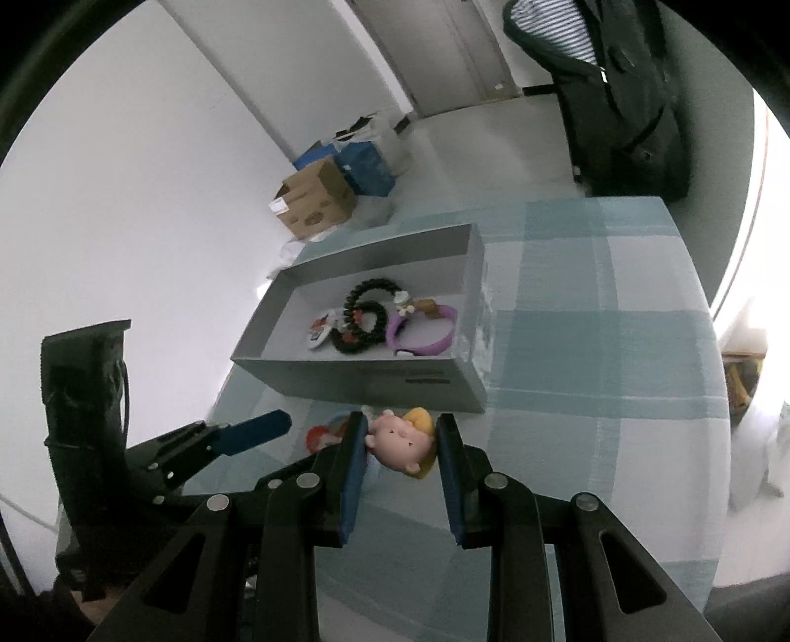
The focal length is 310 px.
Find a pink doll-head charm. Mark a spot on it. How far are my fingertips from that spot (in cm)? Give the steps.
Where the fingertips would meet: pixel (406, 427), depth: about 12.9 cm
Pink doll-head charm: pixel (401, 442), depth: about 10.8 cm
Ahead = object depth - fingertip depth = 10.8 - 12.9 = -2.1 cm
Right of the fingertips: about -0.2 cm
Down from the fingertips: about 0.0 cm
Straight-line distance = sqrt(ahead^2 + right^2 + down^2) = sqrt((-2.1)^2 + (-0.2)^2 + 0.0^2) = 2.1 cm
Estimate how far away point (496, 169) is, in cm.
108.6
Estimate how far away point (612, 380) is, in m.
0.142
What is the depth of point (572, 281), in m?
0.189
